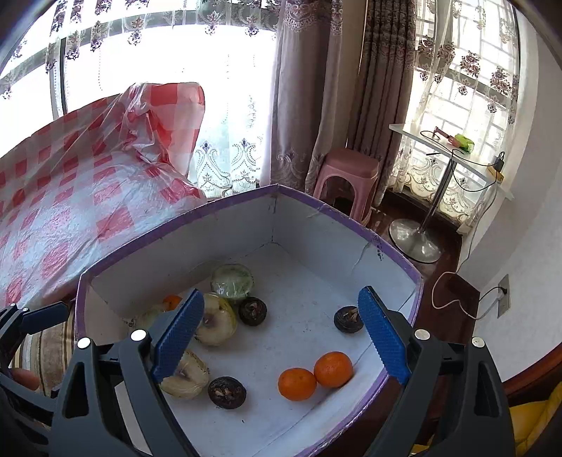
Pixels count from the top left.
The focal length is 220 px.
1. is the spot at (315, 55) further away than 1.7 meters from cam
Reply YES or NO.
NO.
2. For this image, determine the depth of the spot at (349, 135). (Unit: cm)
134.3 centimeters.
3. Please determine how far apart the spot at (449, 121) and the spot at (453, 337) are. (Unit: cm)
144.4 centimeters.
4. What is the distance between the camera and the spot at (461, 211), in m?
1.216 meters.
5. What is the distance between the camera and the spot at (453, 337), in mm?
770 millimeters.
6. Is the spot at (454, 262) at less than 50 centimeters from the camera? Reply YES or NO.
NO.
